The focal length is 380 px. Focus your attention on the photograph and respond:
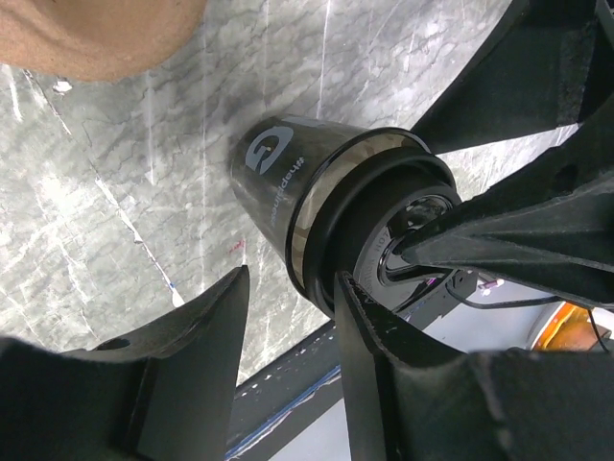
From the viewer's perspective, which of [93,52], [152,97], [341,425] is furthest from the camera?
[341,425]

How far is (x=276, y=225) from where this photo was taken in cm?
16.4

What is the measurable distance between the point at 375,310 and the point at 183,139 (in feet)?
0.495

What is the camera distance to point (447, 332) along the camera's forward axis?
1.670ft

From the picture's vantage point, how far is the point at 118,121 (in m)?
0.182

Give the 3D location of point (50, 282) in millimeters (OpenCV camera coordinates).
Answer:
(-136, 26, 197)

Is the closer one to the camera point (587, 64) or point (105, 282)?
point (587, 64)

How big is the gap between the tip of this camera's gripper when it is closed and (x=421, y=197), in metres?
0.063

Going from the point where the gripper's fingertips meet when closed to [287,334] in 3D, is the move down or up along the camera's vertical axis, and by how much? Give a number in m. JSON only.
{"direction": "down", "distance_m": 0.071}

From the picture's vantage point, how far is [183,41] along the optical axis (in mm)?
122

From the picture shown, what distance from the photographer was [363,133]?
150mm

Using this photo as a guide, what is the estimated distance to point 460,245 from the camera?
0.141 meters

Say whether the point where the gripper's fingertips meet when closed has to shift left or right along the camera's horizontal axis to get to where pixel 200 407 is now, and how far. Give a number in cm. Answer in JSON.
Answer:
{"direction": "left", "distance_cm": 1.8}

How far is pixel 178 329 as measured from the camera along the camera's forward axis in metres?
0.085

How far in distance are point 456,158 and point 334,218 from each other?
250 mm

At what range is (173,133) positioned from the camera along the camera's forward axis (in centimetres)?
19.9

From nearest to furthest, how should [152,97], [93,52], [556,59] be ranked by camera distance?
[93,52]
[556,59]
[152,97]

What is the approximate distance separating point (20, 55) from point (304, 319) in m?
0.271

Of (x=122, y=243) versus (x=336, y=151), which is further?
(x=122, y=243)

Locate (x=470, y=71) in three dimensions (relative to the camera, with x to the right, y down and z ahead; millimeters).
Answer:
(70, -69, 159)

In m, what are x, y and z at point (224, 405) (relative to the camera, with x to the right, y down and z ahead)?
(-0.024, 0.051, 0.110)

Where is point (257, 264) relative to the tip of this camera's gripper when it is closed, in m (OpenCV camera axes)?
(-0.029, 0.005, 0.122)

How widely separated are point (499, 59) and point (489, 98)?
18mm

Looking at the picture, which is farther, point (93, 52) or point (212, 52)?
point (212, 52)

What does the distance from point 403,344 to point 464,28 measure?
29.0 cm

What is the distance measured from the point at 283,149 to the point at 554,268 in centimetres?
12.1

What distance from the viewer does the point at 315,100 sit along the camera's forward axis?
23.8 centimetres
